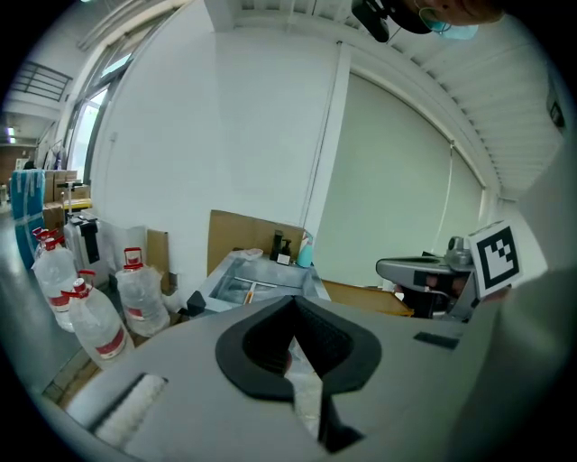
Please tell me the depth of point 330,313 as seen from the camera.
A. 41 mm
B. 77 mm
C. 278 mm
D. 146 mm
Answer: B. 77 mm
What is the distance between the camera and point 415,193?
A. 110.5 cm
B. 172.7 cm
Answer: A. 110.5 cm
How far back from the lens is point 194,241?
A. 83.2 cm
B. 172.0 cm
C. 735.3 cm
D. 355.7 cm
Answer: A. 83.2 cm
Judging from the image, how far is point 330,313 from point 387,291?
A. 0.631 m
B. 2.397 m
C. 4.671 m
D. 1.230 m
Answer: D. 1.230 m
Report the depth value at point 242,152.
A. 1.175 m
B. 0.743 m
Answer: B. 0.743 m
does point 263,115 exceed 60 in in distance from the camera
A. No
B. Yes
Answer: A. No
